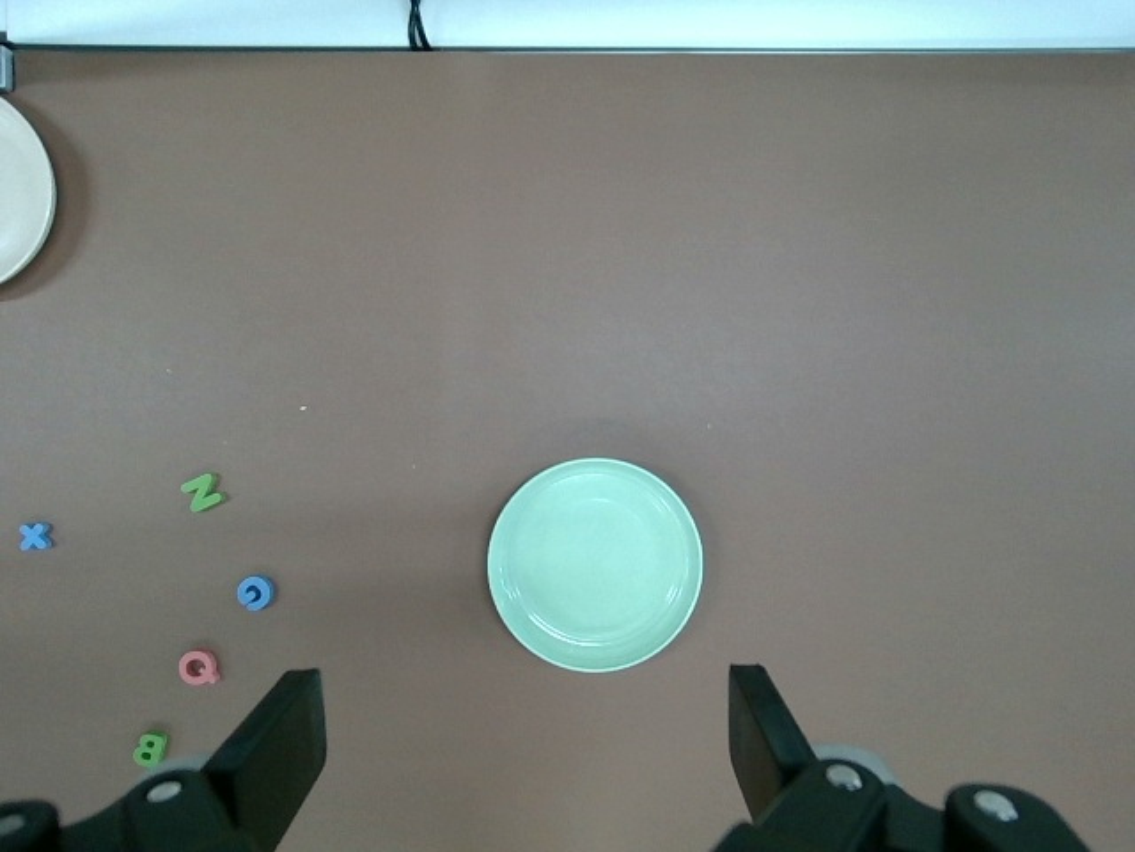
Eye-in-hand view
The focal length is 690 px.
What's the actual width across the mint plate in centimetres? A rough figure will do. Use a full sentence.
The span of the mint plate from edge to edge is 20 centimeters.
